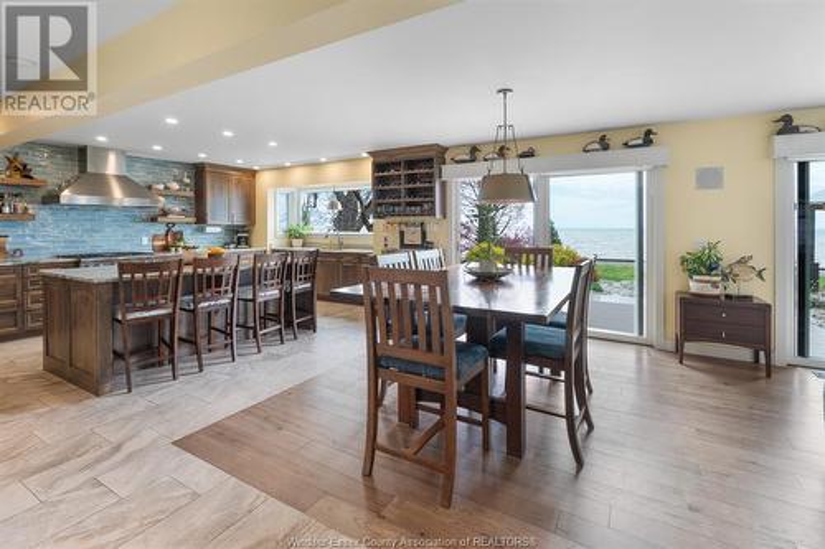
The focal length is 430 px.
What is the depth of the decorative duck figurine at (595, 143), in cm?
473.8
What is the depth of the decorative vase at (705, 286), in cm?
409.0
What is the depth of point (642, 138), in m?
4.50
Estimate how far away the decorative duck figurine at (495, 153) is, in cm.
542.2
